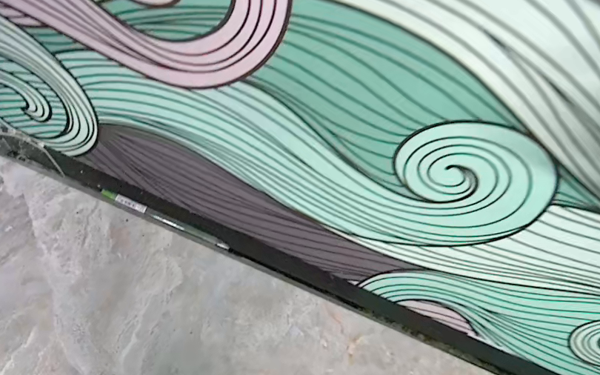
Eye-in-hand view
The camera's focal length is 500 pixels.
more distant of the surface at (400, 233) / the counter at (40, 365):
The surface at (400, 233).
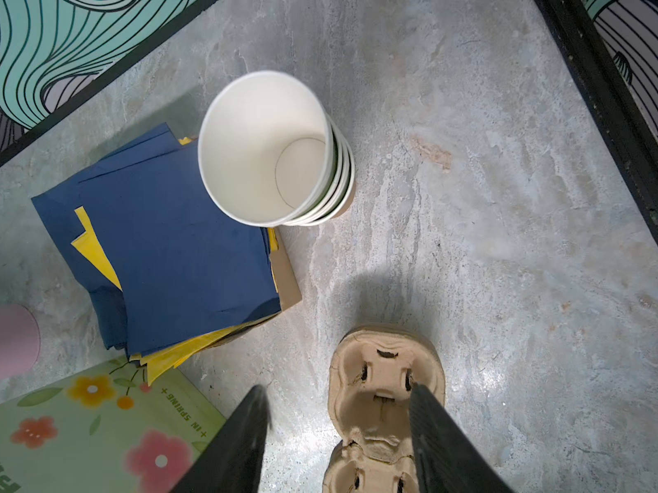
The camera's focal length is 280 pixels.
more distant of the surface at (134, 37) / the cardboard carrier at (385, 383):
The surface at (134, 37).
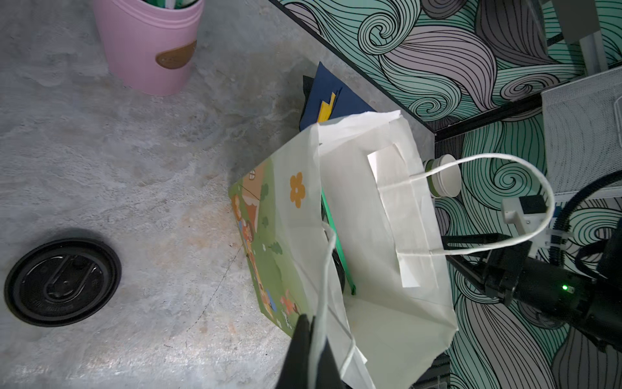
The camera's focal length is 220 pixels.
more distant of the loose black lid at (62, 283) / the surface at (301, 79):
The surface at (301, 79).
